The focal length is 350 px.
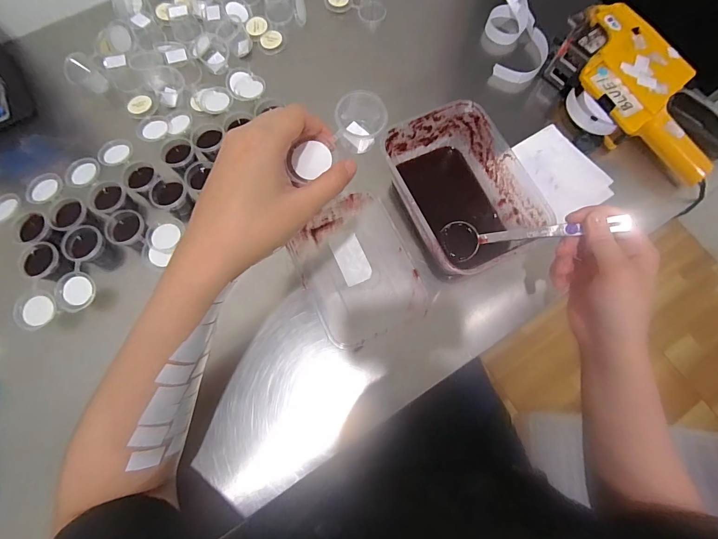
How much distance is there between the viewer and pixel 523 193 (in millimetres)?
352

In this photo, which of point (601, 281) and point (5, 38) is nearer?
point (601, 281)

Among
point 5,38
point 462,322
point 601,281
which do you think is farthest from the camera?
point 5,38

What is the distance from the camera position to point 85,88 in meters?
0.441

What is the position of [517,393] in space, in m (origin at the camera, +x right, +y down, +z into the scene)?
(0.461, 0.361, 1.020)

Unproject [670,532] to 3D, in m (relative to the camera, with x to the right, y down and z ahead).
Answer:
(0.283, 0.239, 0.318)

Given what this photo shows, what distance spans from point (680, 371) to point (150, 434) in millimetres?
1348

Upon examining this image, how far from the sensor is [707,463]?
28.21 inches

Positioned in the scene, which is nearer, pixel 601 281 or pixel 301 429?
pixel 601 281

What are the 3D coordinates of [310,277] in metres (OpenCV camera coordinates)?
(-0.053, 0.009, 0.387)

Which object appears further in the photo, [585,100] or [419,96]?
[419,96]

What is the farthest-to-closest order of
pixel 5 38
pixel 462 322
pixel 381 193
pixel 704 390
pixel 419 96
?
pixel 704 390 > pixel 419 96 > pixel 5 38 > pixel 381 193 > pixel 462 322

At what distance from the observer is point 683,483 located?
1.016 ft

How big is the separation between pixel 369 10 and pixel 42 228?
1.589 feet

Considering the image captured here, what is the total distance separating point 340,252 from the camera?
1.295ft

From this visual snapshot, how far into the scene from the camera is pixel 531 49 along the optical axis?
48.4cm

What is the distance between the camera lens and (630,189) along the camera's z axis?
0.450 m

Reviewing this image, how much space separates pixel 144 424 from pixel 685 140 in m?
0.589

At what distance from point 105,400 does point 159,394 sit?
0.046 metres

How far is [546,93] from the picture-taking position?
471 millimetres

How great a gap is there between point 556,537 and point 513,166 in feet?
1.318

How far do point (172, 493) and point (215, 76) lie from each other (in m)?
0.472

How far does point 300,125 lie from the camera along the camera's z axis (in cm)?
23.7
